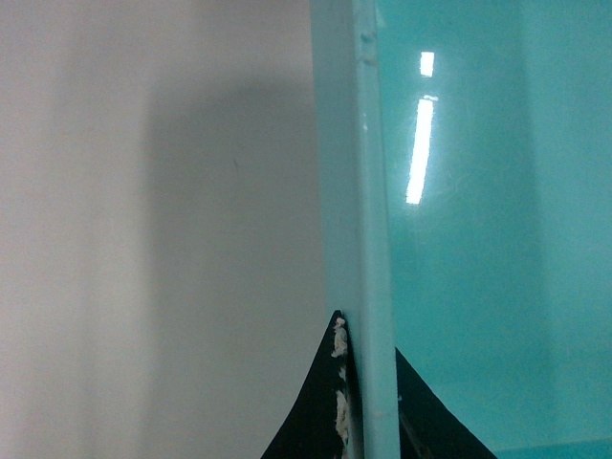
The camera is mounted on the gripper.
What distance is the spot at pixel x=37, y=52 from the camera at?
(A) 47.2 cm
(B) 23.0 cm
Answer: B
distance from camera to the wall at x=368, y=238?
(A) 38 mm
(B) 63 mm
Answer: B
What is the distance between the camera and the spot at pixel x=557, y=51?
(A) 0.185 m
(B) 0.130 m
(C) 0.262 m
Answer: A
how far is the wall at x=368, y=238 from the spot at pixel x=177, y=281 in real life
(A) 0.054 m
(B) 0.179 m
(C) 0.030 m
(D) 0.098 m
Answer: B
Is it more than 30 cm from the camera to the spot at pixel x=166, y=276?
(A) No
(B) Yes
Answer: A
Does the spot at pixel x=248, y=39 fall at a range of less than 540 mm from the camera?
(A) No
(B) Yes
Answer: B
